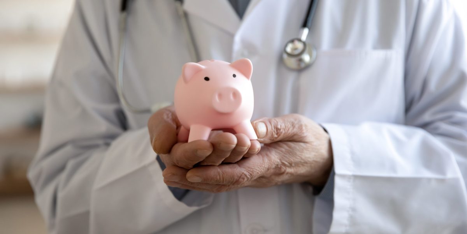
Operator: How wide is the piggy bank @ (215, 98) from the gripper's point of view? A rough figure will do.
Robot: About 4in, judging by the image.
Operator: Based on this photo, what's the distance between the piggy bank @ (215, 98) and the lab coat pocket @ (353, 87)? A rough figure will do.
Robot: Roughly 10in in a straight line.
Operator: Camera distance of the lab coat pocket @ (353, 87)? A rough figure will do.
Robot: The lab coat pocket @ (353, 87) sits about 32in away.
